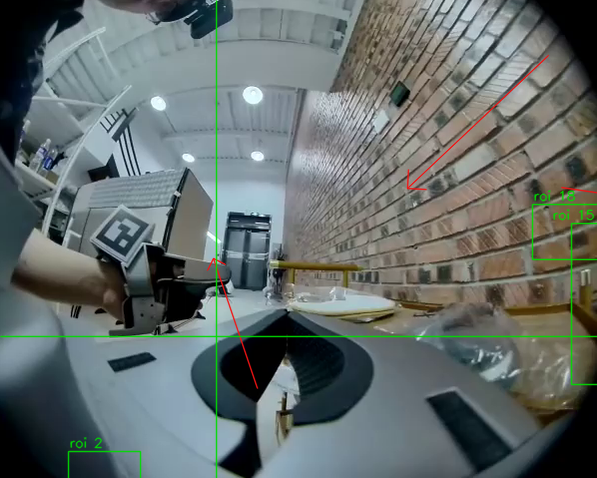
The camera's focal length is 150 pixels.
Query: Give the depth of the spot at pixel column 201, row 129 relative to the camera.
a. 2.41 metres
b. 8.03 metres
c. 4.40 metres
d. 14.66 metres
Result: c
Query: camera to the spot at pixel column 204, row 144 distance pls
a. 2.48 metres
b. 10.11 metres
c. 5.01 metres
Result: c
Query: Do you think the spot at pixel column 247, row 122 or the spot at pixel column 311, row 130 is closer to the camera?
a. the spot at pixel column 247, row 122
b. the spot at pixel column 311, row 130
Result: b
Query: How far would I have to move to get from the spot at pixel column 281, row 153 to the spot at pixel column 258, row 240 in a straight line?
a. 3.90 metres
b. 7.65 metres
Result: a
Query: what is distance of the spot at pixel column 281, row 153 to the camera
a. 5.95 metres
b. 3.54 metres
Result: a
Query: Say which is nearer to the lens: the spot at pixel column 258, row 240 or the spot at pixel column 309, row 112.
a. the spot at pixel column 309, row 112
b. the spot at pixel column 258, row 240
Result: a
